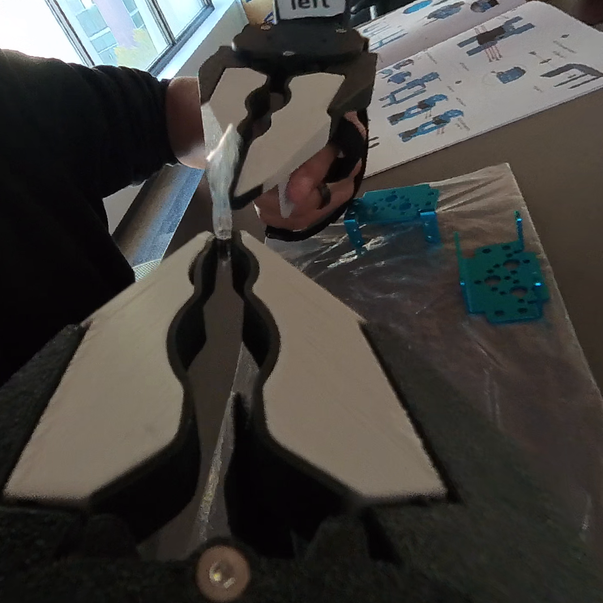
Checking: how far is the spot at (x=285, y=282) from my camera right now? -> 109 millimetres
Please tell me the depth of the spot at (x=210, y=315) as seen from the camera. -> 334 millimetres
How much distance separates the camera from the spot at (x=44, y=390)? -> 74 millimetres
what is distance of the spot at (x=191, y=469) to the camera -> 76 millimetres
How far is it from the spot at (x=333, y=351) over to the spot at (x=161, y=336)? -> 34 millimetres
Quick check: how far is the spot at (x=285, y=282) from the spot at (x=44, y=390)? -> 57 millimetres
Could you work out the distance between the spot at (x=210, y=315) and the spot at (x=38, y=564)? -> 285 millimetres
